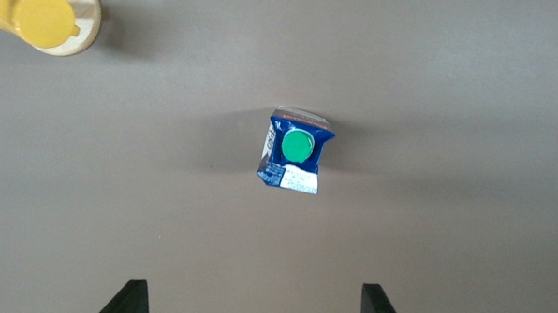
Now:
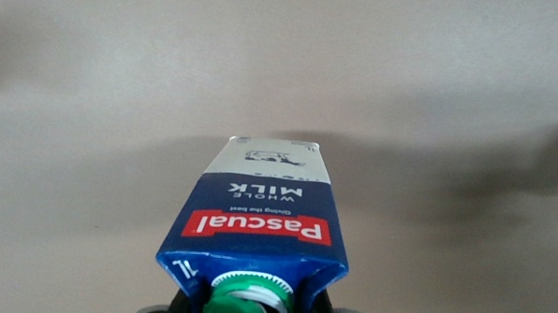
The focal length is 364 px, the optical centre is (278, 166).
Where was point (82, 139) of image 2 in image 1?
[208, 99]
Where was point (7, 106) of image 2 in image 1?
[157, 72]
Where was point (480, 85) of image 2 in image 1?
[503, 69]
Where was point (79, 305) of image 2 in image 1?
[192, 226]
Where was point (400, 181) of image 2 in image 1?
[440, 139]
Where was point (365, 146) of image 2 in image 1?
[416, 111]
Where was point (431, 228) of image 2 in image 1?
[461, 175]
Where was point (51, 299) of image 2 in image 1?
[171, 220]
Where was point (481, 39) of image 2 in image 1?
[505, 35]
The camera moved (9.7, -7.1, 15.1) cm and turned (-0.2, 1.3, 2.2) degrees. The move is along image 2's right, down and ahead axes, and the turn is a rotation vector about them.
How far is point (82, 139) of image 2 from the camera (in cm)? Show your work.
Match in image 1: (208, 99)
Lens distortion: small
Without the rotation = (208, 99) rotated by (0.2, -1.3, -2.2) degrees = (197, 100)
Shift in x = 197 - 82 = 115 px
Pixels from centre = 197 - 278 = -81 px
Depth = (focal length × move right - pixels from centre × move ahead) / shift = (364 × 9.7 - (-81) × 15.1) / 115 = (3530.8 - (-1223.1)) / 115 = 4753.9 / 115 = 41.3 cm
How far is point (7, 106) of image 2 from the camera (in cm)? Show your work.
Match in image 1: (157, 72)
Lens distortion: small
Without the rotation = (157, 72) rotated by (0.2, -1.3, -2.2) degrees = (144, 75)
Shift in x = 144 - 7 = 137 px
Pixels from centre = 144 - 278 = -134 px
Depth = (focal length × move right - pixels from centre × move ahead) / shift = (364 × 9.7 - (-134) × 15.1) / 137 = (3530.8 - (-2023.4)) / 137 = 5554.2 / 137 = 40.5 cm
